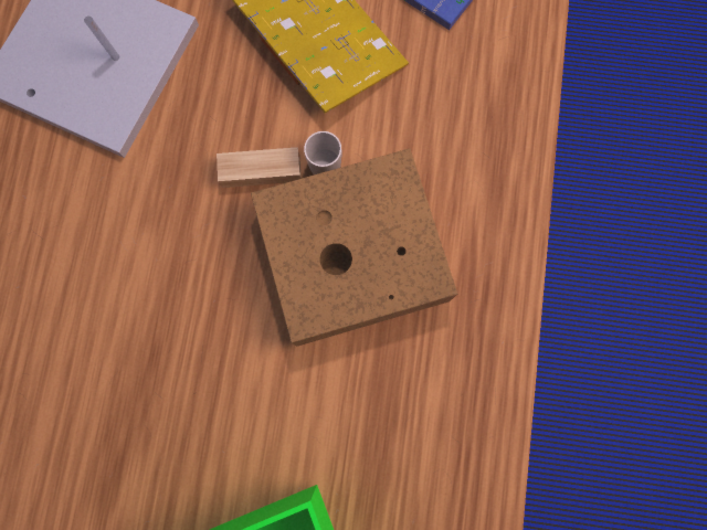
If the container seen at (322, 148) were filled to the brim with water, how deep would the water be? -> 38 mm
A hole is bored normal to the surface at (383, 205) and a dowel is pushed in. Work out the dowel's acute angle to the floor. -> 90°
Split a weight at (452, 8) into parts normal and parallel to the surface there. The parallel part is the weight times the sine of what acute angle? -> 1°
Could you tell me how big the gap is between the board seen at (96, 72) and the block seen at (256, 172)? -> 86 mm
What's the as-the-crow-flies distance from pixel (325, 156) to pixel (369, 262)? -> 129 mm
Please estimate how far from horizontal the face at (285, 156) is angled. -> 0°
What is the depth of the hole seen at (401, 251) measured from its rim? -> 13 mm
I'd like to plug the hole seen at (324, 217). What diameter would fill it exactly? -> 13 mm
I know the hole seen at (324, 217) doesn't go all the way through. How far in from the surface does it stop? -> 4 mm
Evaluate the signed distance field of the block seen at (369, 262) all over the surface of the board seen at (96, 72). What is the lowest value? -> 141 mm
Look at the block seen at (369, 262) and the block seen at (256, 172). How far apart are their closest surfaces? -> 14 mm
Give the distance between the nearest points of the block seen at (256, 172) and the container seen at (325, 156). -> 7 mm
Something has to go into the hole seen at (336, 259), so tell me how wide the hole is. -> 28 mm
